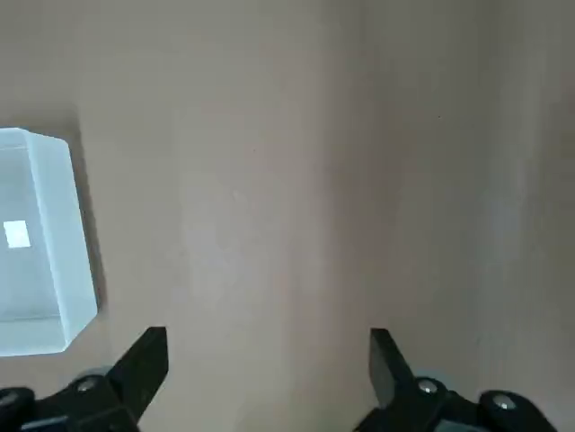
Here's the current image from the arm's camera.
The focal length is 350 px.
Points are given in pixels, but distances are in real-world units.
The straight-line distance between the spot at pixel (x=63, y=211) and the spot at pixel (x=234, y=325) is 331 millimetres.
From the viewpoint of this photo, the spot at pixel (x=63, y=211) is 540 millimetres away.
Of the spot at pixel (x=218, y=383) and the spot at pixel (x=473, y=55), the camera is closer to the spot at pixel (x=473, y=55).
The spot at pixel (x=234, y=325) is at a depth of 611 millimetres.
distance from the spot at pixel (x=370, y=134) to the spot at pixel (x=417, y=110) is roughly 83 millimetres
The straight-line distance between the spot at pixel (x=291, y=90) and the spot at pixel (x=473, y=55) is 290 millimetres.
The z-distance from the camera to the spot at pixel (x=417, y=110) is 553 millimetres.
